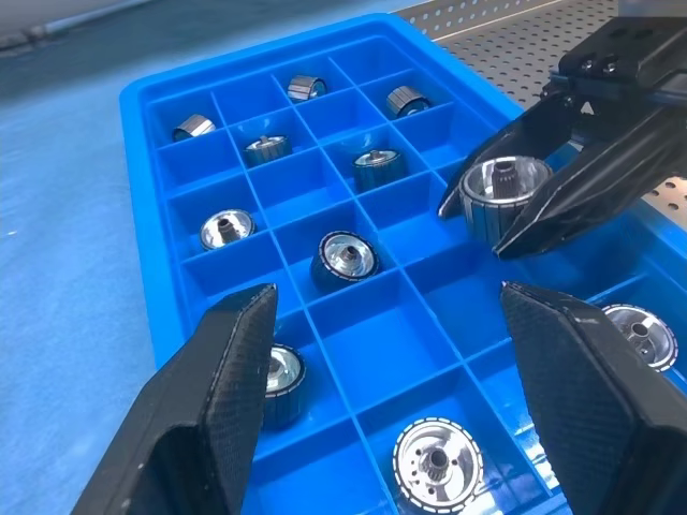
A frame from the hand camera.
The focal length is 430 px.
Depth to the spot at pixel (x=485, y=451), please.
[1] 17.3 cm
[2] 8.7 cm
1
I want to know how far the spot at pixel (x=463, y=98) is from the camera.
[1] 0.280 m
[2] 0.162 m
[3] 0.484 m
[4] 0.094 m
1
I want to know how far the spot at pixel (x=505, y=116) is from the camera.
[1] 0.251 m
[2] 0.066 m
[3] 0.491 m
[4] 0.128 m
1
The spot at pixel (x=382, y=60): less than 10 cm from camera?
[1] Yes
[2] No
2
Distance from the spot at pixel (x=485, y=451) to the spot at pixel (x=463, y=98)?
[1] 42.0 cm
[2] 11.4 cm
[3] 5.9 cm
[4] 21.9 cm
4
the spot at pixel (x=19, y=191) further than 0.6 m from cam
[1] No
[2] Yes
1
